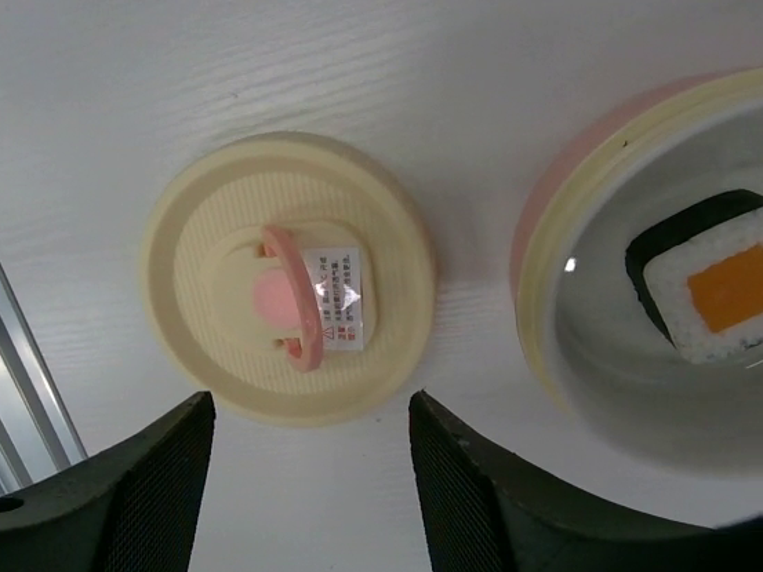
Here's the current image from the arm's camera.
[request] Should a gripper that must stay clear of the cream ridged lid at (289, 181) avoid moving right from the white sushi-like roll, as seen by the camera?
A. no
B. yes
[reply] A. no
[request] Cutting the photo along a vertical line between the cream ridged lid and the white sushi-like roll, which half, left or right, would the cream ridged lid end up in?
A. left
B. right
[reply] A. left
